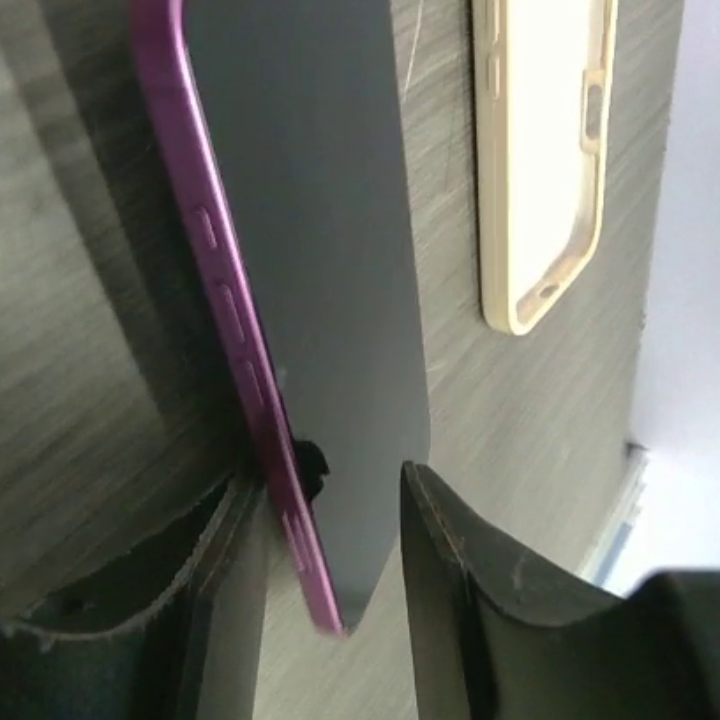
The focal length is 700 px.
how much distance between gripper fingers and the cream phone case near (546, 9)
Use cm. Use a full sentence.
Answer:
The Euclidean distance from the gripper fingertips to the cream phone case near (546, 9) is 14.9 cm.
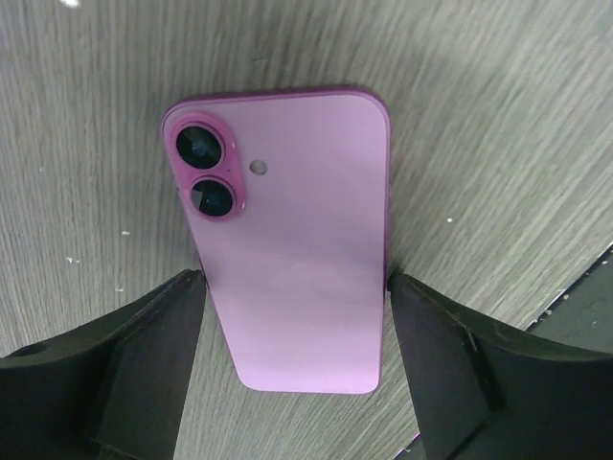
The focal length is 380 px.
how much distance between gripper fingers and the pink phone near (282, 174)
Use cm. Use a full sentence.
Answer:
The Euclidean distance from the gripper fingertips to the pink phone near (282, 174) is 4.8 cm.
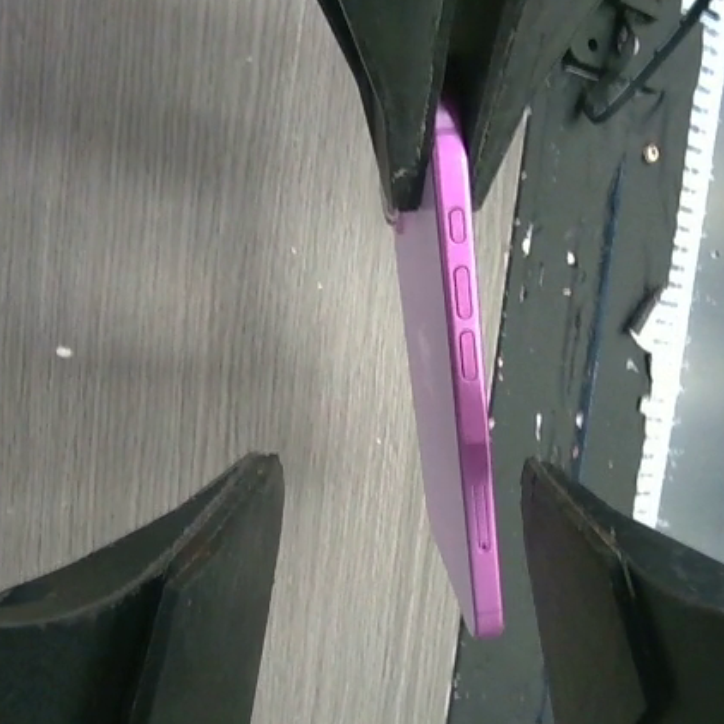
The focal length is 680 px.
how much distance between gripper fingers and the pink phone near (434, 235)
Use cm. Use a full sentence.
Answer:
The Euclidean distance from the gripper fingertips to the pink phone near (434, 235) is 5.1 cm.
